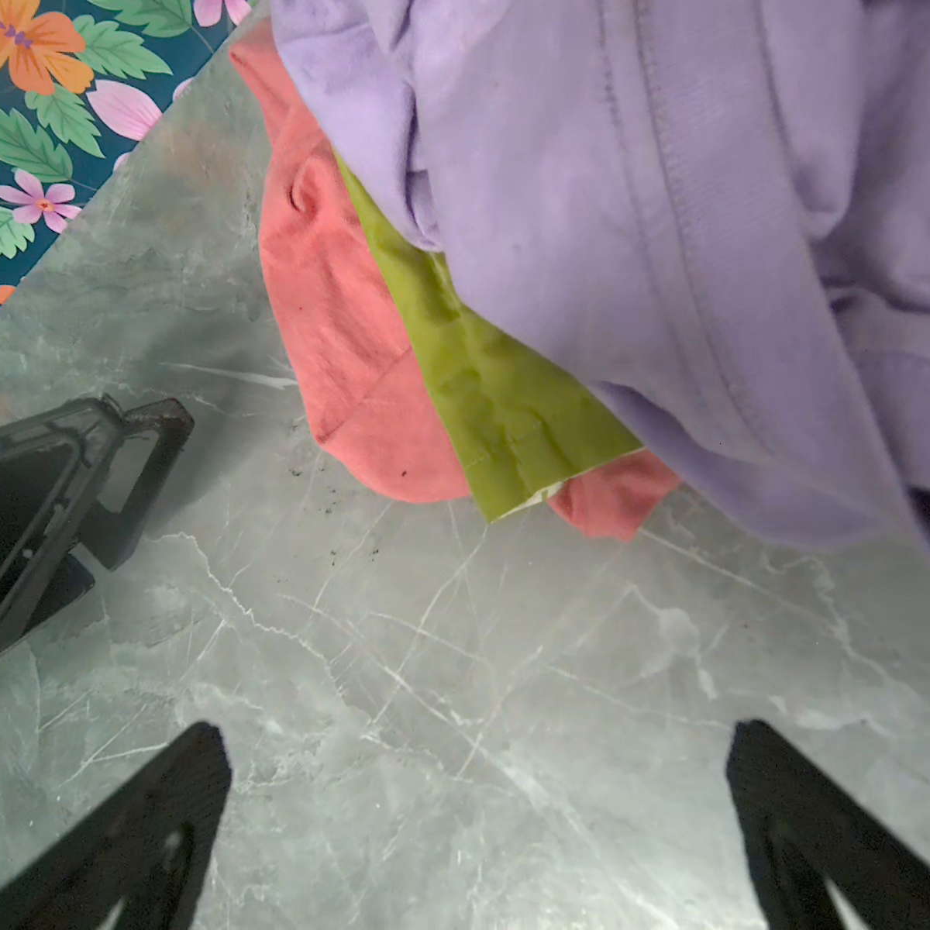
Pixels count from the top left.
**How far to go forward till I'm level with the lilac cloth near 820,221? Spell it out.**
Three centimetres.

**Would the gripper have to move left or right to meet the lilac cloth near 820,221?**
Right.

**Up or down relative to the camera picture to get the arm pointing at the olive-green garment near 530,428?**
Up.

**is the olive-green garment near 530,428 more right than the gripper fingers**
Yes.

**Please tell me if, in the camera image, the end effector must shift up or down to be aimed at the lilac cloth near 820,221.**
Up.

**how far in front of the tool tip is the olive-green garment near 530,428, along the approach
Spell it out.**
Eight centimetres.

